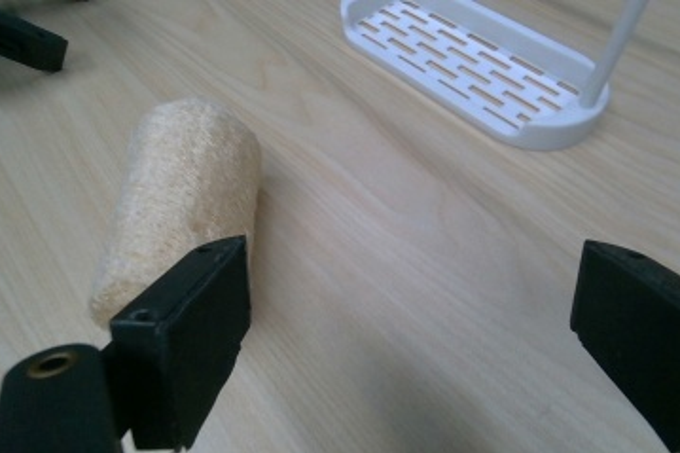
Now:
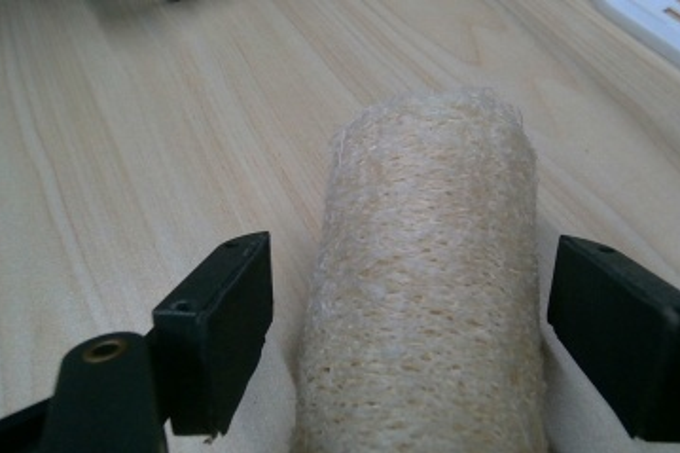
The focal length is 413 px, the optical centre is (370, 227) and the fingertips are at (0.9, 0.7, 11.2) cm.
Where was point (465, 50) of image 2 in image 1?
[256, 80]
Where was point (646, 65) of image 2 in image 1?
[373, 75]
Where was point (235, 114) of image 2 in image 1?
[96, 142]
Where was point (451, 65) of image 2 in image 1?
[246, 91]
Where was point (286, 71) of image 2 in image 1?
[133, 110]
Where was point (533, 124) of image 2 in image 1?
[296, 119]
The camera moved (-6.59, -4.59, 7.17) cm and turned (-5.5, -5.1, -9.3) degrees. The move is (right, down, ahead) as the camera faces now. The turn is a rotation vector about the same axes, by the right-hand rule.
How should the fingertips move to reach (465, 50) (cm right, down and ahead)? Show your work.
In image 1: (256, 80)
Lens distortion: small
Corrected for the turn = (256, 80) rotated by (5.5, 5.1, 9.3) degrees = (320, 23)
Shift in x = 320 - 465 = -145 px
Pixels from centre = 320 - 370 = -50 px
Depth = (focal length · move right - pixels from centre · move ahead) / shift = (413 · (-6.59) - (-50) · 7.17) / (-145) = (-2721.67 - (-358.5)) / (-145) = -2363.17 / (-145) = 16.3 cm
Right of the camera = (x - centre x) · depth / focal length = (465 - 370) · 16.3 / 413 = 3.7 cm
Down from the camera = (y - centre y) · depth / focal length = (50 - 227) · 16.3 / 413 = -7.0 cm
From the fingertips = (right, down, depth) - fingertips = (3.7, -7.0, 16.3) - (0.9, 0.7, 11.2) = (2.8, -7.7, 5.1) cm
Between the fingers? no
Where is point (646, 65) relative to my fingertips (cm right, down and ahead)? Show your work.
In image 1: (373, 75)
Lens distortion: small
Corrected for the turn = (373, 75) rotated by (5.5, 5.1, 9.3) degrees = (440, 33)
Shift in x = 440 - 646 = -206 px
Pixels from centre = 440 - 370 = 70 px
Depth = (focal length · move right - pixels from centre · move ahead) / shift = (413 · (-6.59) - 70 · 7.17) / (-206) = (-2721.67 - 501.9) / (-206) = -3223.57 / (-206) = 15.6 cm
Right of the camera = (x - centre x) · depth / focal length = (646 - 370) · 15.6 / 413 = 10.4 cm
Down from the camera = (y - centre y) · depth / focal length = (65 - 227) · 15.6 / 413 = -6.1 cm
From the fingertips = (right, down, depth) - fingertips = (10.4, -6.1, 15.6) - (0.9, 0.7, 11.2) = (9.5, -6.8, 4.4) cm
Between the fingers? no
